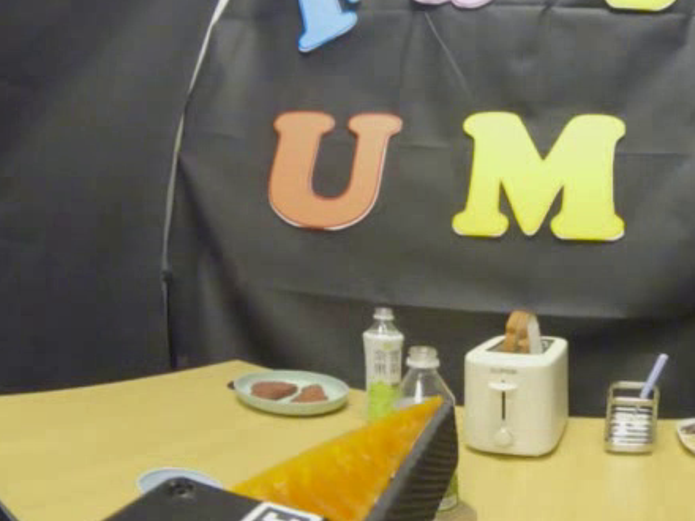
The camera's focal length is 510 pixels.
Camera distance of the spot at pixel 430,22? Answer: approx. 101.2 centimetres
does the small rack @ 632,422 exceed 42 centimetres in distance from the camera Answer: yep
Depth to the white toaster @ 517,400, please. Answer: approx. 59.4 centimetres
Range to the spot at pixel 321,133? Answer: approx. 109.2 centimetres
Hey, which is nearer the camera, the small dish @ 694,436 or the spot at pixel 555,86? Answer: the small dish @ 694,436
